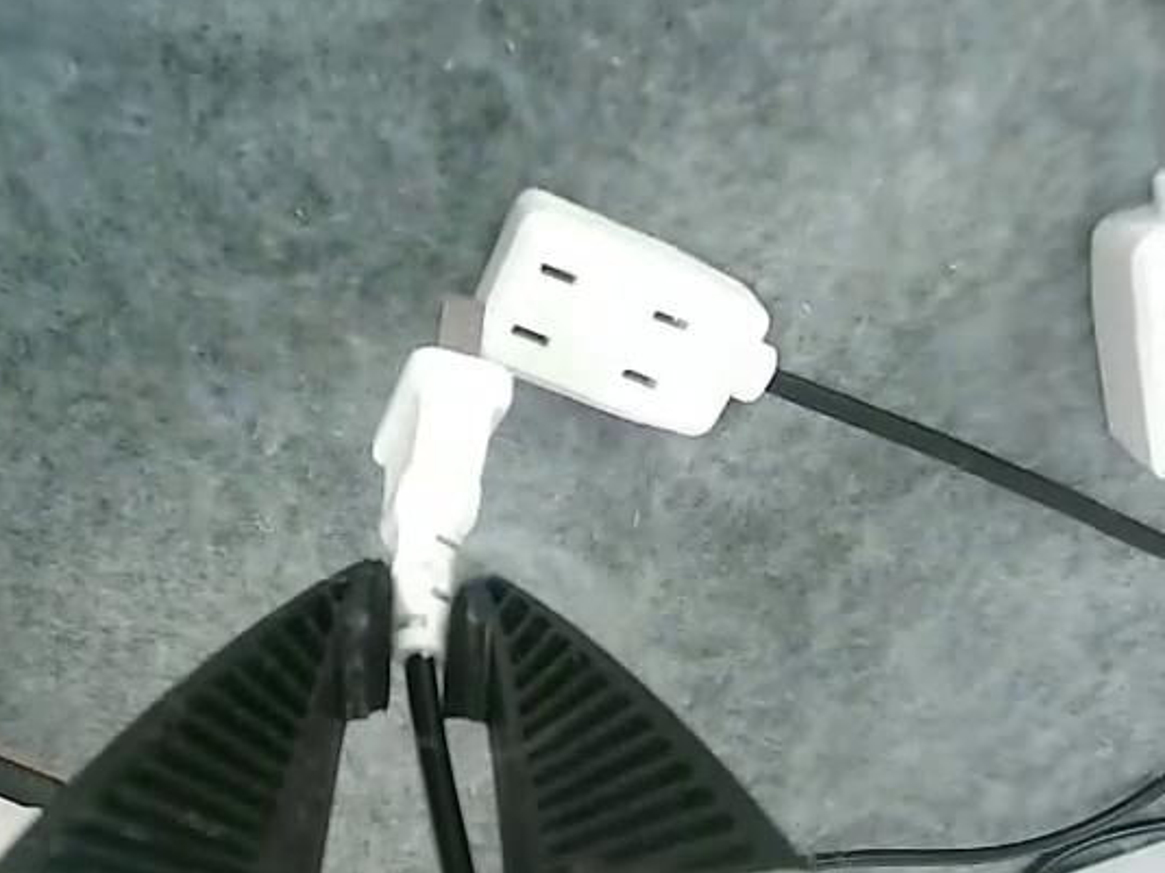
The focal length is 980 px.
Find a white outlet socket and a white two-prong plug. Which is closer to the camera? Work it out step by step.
White outlet socket: at (626, 316), depth ≈ 17.2 cm
White two-prong plug: at (440, 427), depth ≈ 14.2 cm
Depths: 14.2 < 17.2
Closer: white two-prong plug
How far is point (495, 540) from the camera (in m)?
0.217
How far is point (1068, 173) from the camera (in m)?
0.180
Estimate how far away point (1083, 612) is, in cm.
22.4
